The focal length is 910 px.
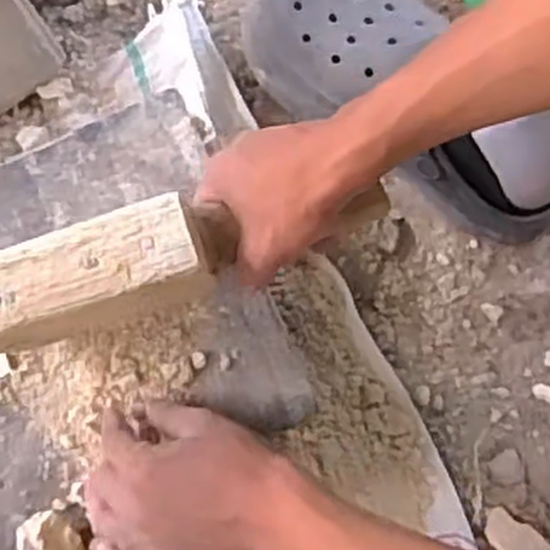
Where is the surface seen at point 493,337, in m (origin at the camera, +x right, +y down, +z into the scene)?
(0.163, 0.047, 0.671)

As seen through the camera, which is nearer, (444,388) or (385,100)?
(385,100)

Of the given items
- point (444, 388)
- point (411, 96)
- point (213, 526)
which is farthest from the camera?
point (444, 388)

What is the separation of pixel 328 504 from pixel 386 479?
190mm

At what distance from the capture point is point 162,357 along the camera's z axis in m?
0.603

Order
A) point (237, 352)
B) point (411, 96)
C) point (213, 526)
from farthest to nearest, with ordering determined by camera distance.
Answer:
point (237, 352) > point (213, 526) > point (411, 96)

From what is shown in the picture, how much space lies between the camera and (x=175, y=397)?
601 mm

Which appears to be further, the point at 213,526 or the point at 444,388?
the point at 444,388

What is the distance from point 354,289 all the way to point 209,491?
235mm

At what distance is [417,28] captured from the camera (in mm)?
632

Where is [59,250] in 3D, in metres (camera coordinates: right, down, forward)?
(-0.117, -0.013, 0.501)

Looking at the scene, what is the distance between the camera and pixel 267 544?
0.485m

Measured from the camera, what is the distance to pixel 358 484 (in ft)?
2.089

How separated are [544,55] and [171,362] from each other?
32.0cm

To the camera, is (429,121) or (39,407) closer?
(429,121)

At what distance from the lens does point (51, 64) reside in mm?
687

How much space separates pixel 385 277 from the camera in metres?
0.684

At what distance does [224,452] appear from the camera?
505 millimetres

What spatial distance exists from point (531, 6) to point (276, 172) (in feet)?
0.544

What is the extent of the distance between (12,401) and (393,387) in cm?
26.1

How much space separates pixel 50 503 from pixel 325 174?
0.944 ft

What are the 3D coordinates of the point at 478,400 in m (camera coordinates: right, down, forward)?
(0.149, 0.092, 0.663)

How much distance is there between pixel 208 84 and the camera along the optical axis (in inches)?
26.23
